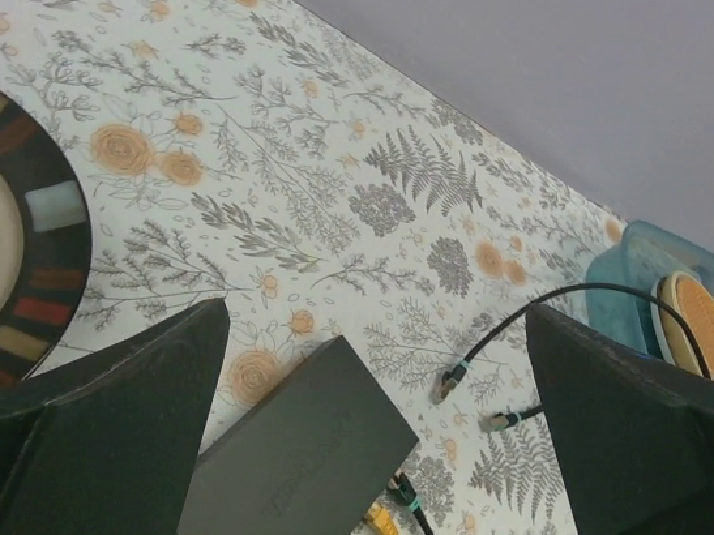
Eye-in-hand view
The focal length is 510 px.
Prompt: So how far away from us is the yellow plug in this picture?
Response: 347 mm

